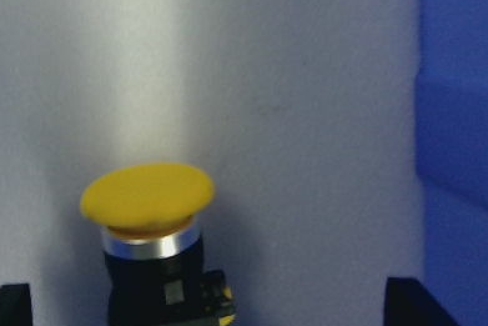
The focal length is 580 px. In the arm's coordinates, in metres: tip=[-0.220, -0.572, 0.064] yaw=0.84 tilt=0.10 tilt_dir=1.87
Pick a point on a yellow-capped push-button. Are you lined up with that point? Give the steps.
Yellow-capped push-button: at (147, 200)
Going straight down, the gripper lands at: (204, 292)
Offset right in the picture ≈ -0.014 m
Offset up in the picture ≈ 0.025 m
Picture right, in the arm's axes = (cos(yaw), sin(yaw)) = (cos(0.84), sin(0.84)) = (0.667, 0.745)
Picture up, in the arm's axes = (-sin(yaw), cos(yaw)) = (-0.745, 0.667)
Move = offset right · picture right + offset up · picture up = -0.014 · (0.667, 0.745) + 0.025 · (-0.745, 0.667) = (-0.028, 0.006) m
Goal = tip + move = (-0.220, -0.572) + (-0.028, 0.006) = (-0.248, -0.566) m
Length of the move = √((-0.028)² + 0.006²) = 0.029 m
Lined up (within 0.02 m)? 0.029 ≥ 0.02, so no
